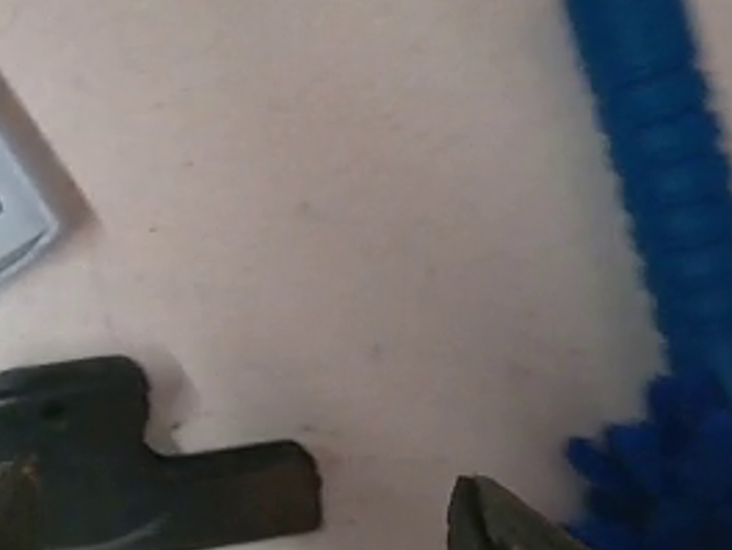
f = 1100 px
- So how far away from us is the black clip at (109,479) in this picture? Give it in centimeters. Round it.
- 22 cm
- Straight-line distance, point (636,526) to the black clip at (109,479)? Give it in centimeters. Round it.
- 11 cm
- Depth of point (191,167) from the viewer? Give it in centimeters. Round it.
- 24 cm
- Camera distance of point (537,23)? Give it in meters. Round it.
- 0.25 m
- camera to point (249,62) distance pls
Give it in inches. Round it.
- 10 in
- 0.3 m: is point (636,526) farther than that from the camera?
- no
